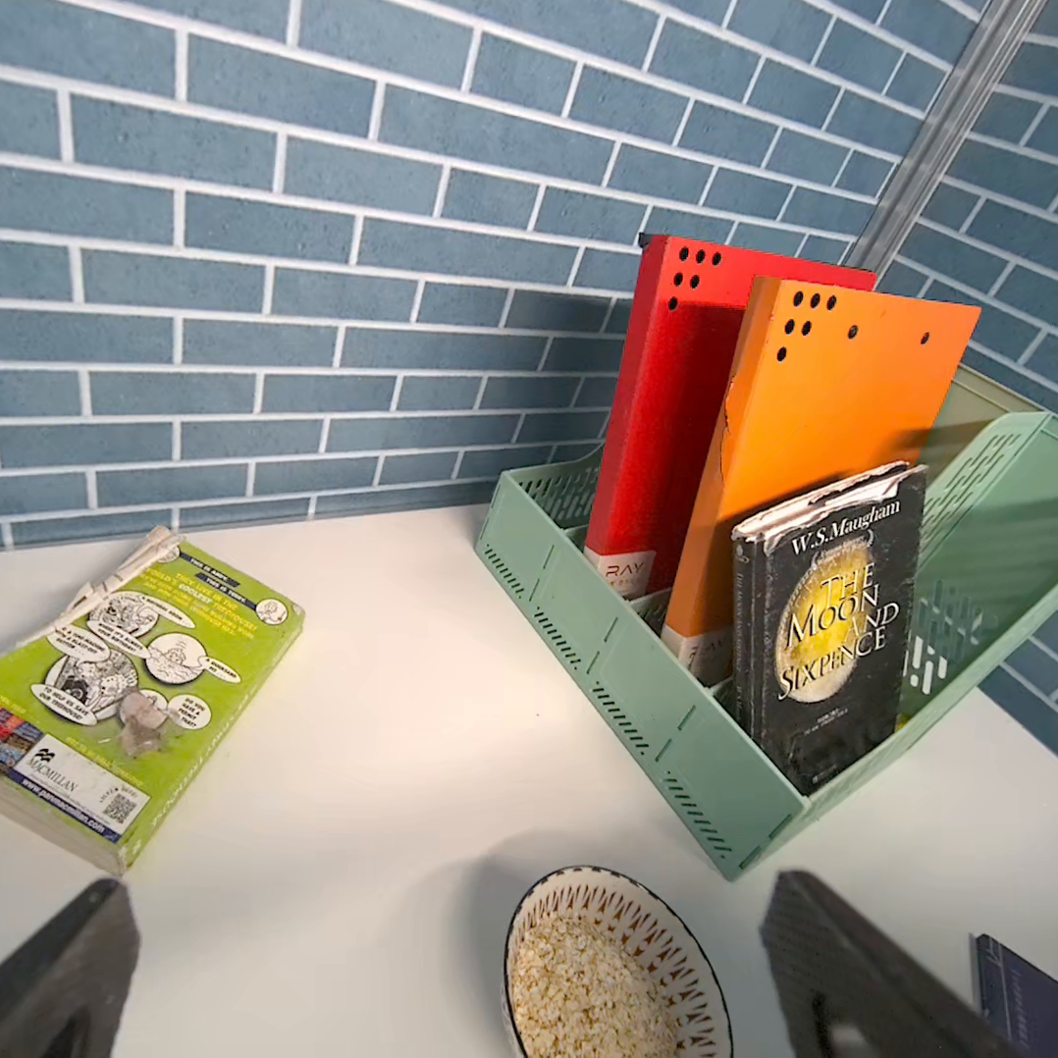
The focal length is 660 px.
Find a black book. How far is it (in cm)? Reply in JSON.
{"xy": [828, 549], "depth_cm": 41.4}
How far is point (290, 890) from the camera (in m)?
0.358
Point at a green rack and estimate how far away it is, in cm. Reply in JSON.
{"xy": [1044, 500], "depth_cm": 48.4}
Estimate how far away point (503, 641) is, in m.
0.548
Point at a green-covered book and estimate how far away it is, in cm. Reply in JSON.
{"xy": [76, 732], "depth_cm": 35.3}
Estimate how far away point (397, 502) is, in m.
0.671
